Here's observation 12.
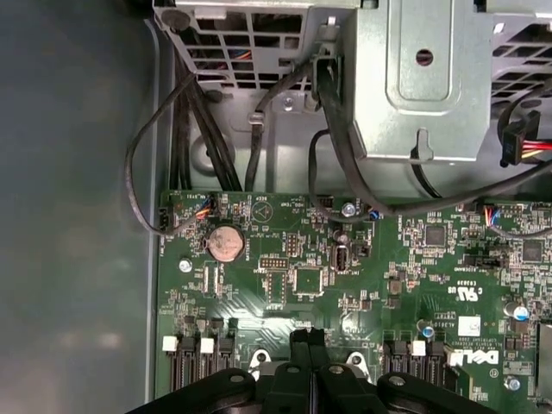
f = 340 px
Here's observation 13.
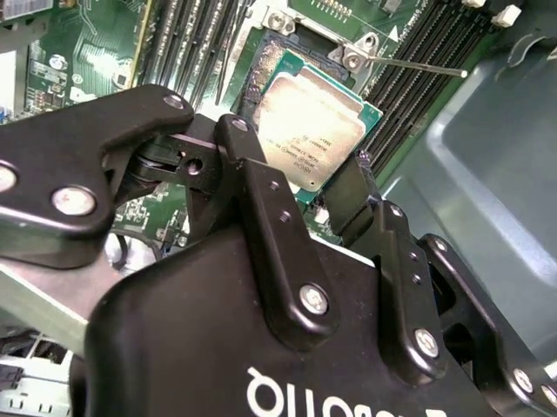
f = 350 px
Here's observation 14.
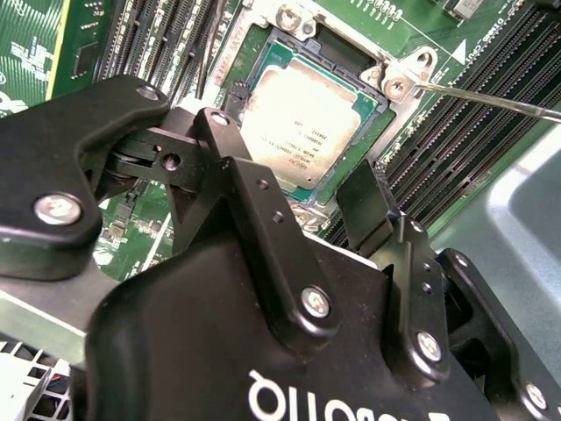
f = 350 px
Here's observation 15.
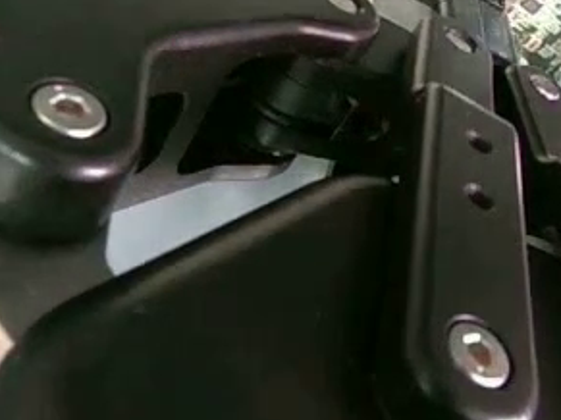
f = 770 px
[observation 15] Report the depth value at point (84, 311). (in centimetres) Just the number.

6.8

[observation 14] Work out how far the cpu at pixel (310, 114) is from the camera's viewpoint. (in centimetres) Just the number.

13.3

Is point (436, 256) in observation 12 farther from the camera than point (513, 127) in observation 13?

Yes

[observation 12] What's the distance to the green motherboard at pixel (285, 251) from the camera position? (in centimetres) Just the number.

20.1

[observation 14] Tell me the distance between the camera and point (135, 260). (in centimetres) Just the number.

18.8

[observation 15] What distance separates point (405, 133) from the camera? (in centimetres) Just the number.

10.3

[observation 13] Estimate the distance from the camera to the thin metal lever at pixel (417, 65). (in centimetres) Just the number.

14.7

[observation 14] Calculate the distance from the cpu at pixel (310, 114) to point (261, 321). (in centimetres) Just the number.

9.0

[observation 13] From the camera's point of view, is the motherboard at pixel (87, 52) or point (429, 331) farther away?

motherboard at pixel (87, 52)

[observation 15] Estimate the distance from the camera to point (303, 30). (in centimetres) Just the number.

11.0

